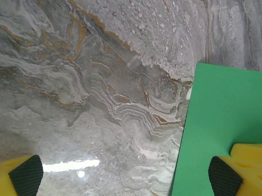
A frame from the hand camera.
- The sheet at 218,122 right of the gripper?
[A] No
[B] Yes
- B
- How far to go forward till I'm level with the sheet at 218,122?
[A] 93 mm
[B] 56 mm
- A
